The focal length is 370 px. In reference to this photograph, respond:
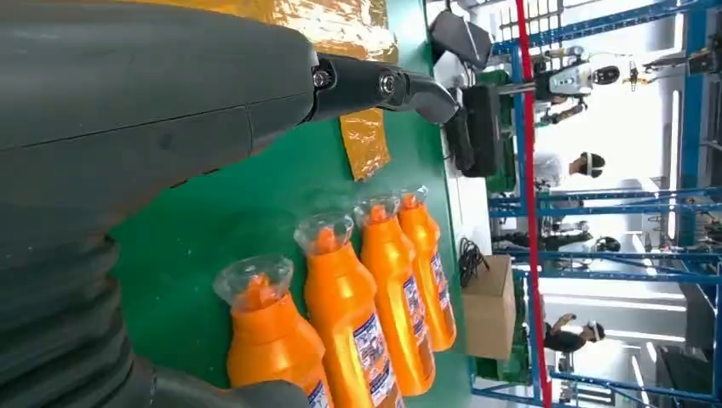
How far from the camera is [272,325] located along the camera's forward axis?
27.8cm

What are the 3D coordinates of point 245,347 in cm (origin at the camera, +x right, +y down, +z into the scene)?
(-9.3, 10.8, 27.7)

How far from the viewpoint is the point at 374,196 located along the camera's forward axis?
0.485 meters

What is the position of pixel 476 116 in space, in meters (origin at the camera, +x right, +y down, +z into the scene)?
(0.288, -0.236, 0.963)

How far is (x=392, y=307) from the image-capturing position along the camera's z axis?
0.463 m

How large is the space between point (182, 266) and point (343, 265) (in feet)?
0.490

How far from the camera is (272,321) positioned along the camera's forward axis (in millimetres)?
278

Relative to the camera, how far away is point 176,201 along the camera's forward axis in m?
0.268

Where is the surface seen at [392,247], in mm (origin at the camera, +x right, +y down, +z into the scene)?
(31, 52, 458)

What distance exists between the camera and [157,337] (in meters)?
0.251

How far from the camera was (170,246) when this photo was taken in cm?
26.2

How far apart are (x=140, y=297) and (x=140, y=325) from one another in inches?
0.75

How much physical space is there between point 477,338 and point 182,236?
0.881 m

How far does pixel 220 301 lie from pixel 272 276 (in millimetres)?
60

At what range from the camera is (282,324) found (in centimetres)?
28.2

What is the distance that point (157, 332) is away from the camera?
251 millimetres

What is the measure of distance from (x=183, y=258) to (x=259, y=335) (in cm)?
8.1
